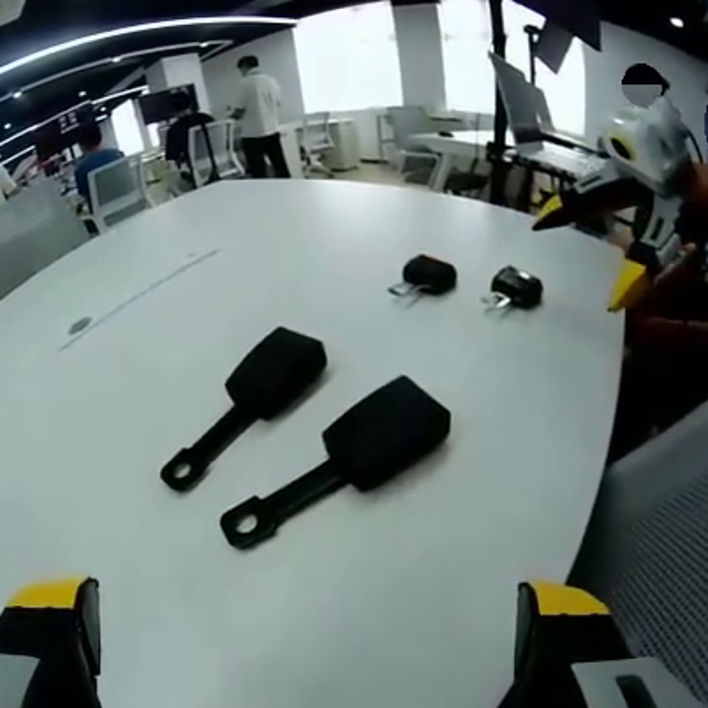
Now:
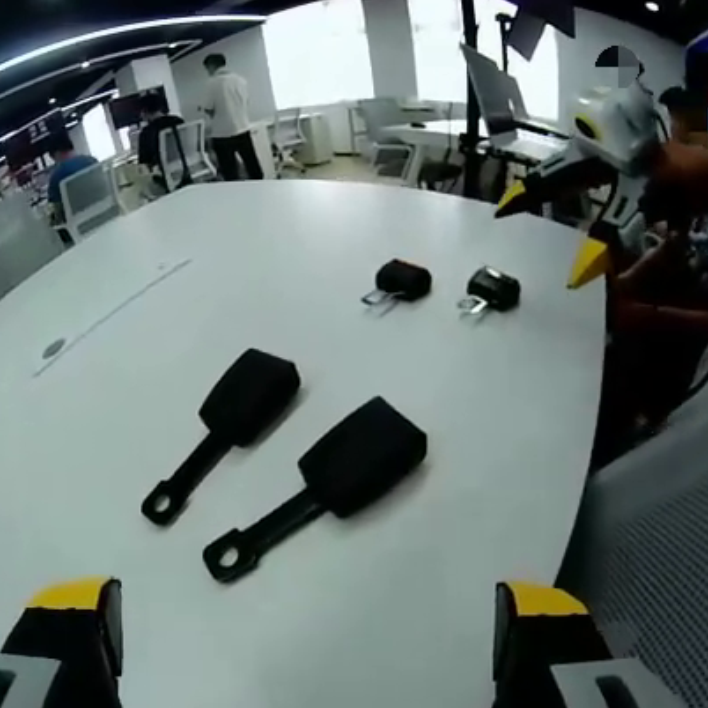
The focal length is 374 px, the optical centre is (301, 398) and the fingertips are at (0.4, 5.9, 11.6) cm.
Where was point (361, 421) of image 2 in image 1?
[387, 398]
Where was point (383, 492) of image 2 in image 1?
[405, 467]
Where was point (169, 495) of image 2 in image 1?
[190, 463]
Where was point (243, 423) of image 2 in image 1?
[269, 398]
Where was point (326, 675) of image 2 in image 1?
[340, 650]
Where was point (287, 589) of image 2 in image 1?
[306, 559]
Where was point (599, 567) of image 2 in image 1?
[613, 557]
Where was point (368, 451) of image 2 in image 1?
[392, 428]
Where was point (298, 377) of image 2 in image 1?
[325, 357]
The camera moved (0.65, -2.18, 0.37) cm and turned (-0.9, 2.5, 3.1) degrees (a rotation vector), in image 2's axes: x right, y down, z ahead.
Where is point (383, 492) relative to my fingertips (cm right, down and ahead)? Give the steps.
Same point in image 1: (405, 467)
Lens distortion: small
With the camera's turn undone = (405, 467) rotated by (0.9, -2.5, -3.1) degrees = (391, 455)
Shift in y = 455 − 492 = -37 px
Pixels from centre = 455 − 398 = 57 px
Depth = (focal length × move down − pixels from centre × move ahead) / shift = (374 × (-2.18) − 57 × 0.37) / (-37) = (-815.32 − 21.09) / (-37) = -836.41 / (-37) = 22.6 cm
Right of the camera ≈ 5.1 cm
Down from the camera ≈ 5.9 cm
Offset = (right, down, depth) − fingertips = (5.1, 5.9, 22.6) − (0.4, 5.9, 11.6) = (4.7, 0.0, 11.0) cm
Between the fingers? no
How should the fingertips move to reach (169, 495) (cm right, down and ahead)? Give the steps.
Same point in image 1: (190, 463)
Lens distortion: too large to triangulate
Depth by eye ≈ 24.5 cm
Right of the camera ≈ -9.2 cm
Down from the camera ≈ 6.8 cm
Offset = (right, down, depth) − fingertips = (-9.2, 6.8, 24.5) − (0.4, 5.9, 11.6) = (-9.6, 0.9, 12.9) cm
Between the fingers? no
